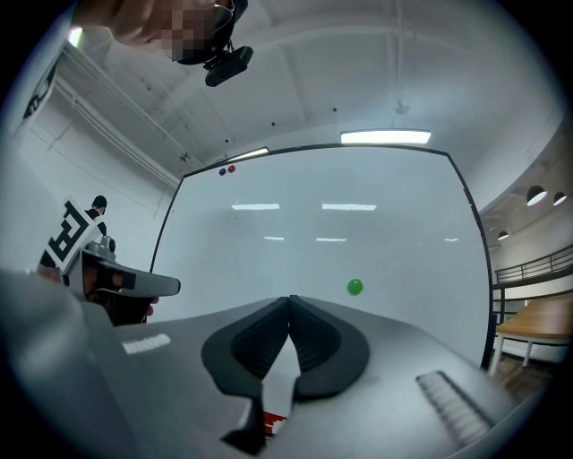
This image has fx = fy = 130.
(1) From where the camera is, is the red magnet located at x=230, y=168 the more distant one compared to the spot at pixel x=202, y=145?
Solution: nope
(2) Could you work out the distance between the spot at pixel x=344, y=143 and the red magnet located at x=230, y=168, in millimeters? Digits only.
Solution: 414
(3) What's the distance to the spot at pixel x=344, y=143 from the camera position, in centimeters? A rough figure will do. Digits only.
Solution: 39
